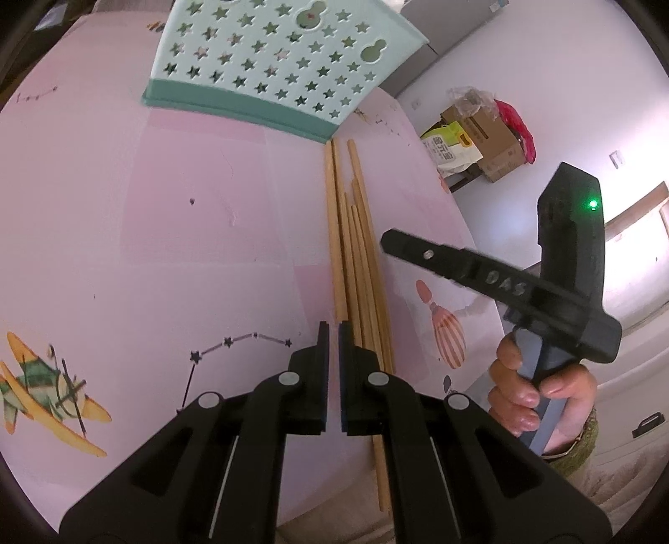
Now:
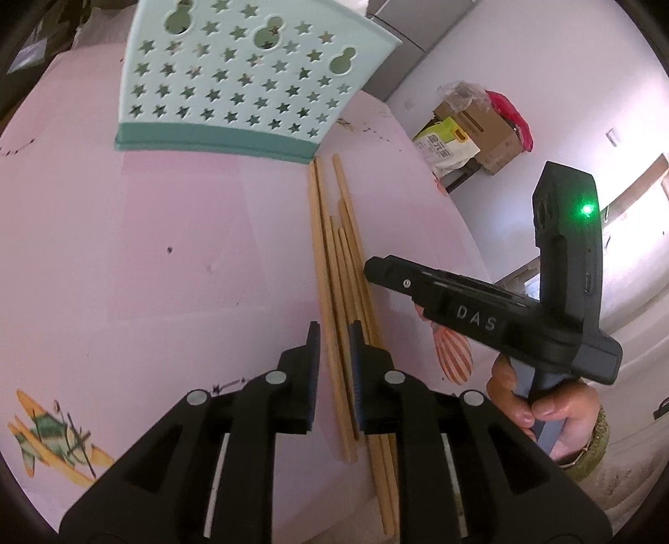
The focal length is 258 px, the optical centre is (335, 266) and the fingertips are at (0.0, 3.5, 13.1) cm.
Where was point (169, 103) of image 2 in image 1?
[204, 66]
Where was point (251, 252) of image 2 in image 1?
[271, 214]
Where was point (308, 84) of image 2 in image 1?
[338, 68]
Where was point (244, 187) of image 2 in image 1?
[267, 154]
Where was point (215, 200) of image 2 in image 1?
[238, 162]
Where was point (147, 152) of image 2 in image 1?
[173, 110]
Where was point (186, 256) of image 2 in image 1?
[207, 209]
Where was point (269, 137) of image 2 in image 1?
[294, 112]
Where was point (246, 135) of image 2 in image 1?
[272, 108]
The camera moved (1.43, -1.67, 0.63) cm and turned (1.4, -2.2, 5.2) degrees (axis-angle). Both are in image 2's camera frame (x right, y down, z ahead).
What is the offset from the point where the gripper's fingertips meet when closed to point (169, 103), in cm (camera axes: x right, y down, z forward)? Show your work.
Same point in image 1: (204, 66)
Lens distortion: too large to triangulate
Depth by eye ≈ 12.0 cm
Right of the camera ≈ -11.3 cm
Down from the camera ≈ -11.0 cm
Offset = (right, down, depth) − fingertips = (-11.3, -11.0, 12.0) − (0.0, 3.5, 13.1) = (-11.3, -14.5, -1.1) cm
Between the fingers? no
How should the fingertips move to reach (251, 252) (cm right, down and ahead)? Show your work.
Same point in image 1: (271, 214)
Lens distortion: small
Corrected for the turn = (271, 214) rotated by (-1.4, 2.2, -5.2) degrees = (278, 226)
Disparity in x = 278 − 251 = 27 px
Pixels from centre = 278 − 335 = -57 px
Depth = (focal length × move right − pixels from centre × move ahead) ÷ disparity = (258 × 1.43 − (-57) × 0.63) ÷ 27 = (368.94 − (-35.91)) ÷ 27 = 404.85 ÷ 27 = 15.0 cm
Right of the camera ≈ -5.1 cm
Down from the camera ≈ -0.8 cm
Offset = (right, down, depth) − fingertips = (-5.1, -0.8, 15.0) − (0.0, 3.5, 13.1) = (-5.1, -4.3, 1.9) cm
Between the fingers? no
